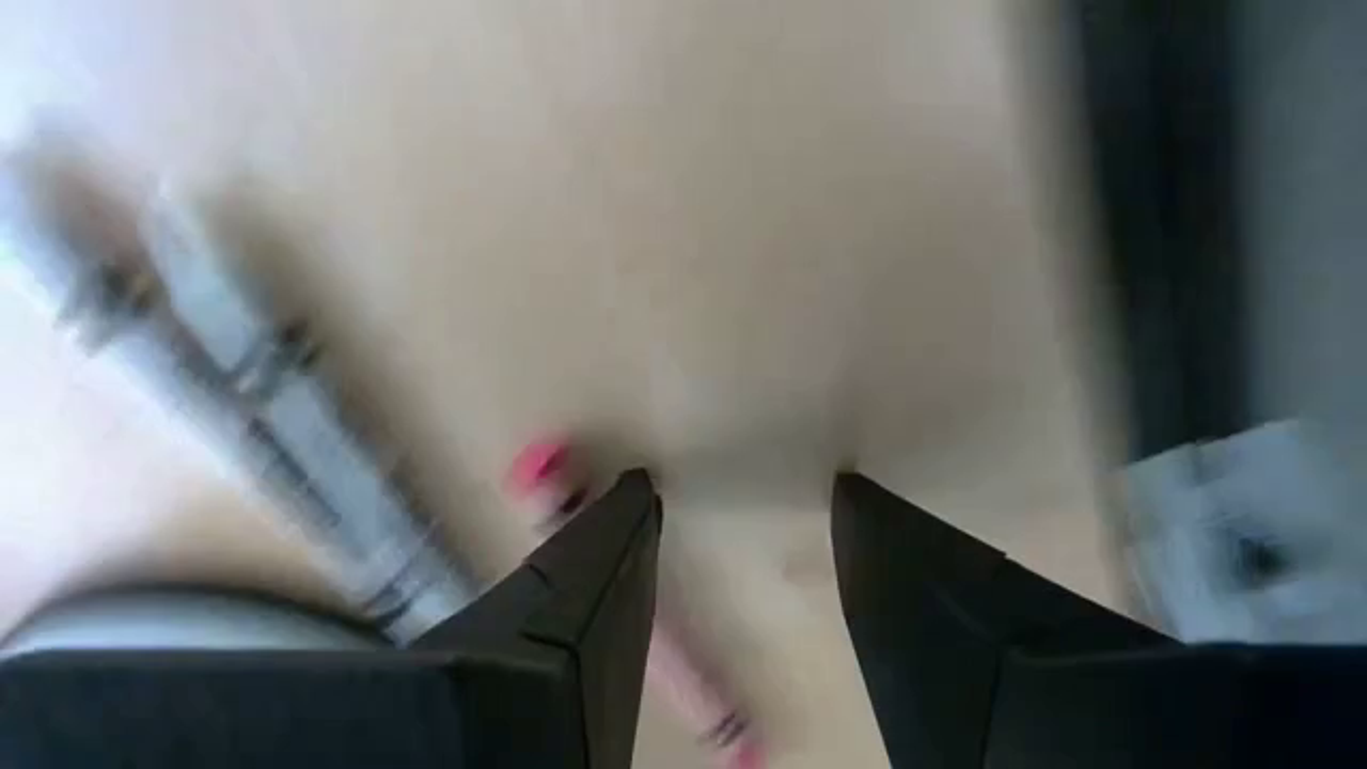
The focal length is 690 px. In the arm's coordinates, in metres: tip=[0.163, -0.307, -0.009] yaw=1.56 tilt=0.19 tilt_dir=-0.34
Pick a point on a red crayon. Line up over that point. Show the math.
Red crayon: at (541, 464)
Where the gripper would land: (751, 510)
Offset right in the image ≈ -0.033 m
Offset up in the image ≈ 0.008 m
Image right, in the arm's axes = (cos(yaw), sin(yaw)) = (cos(1.56), sin(1.56)) = (0.011, 1.000)
Image up, in the arm's axes = (-sin(yaw), cos(yaw)) = (-1.000, 0.011)
Move = offset right · image right + offset up · image up = -0.033 · (0.011, 1.000) + 0.008 · (-1.000, 0.011) = (-0.008, -0.033) m
Target = tip + move = (0.163, -0.307) + (-0.008, -0.033) = (0.155, -0.340) m
Length of the move = √((-0.008)² + (-0.033)²) = 0.034 m
Already lined up (within 0.02 m)? 0.034 ≥ 0.02, so no
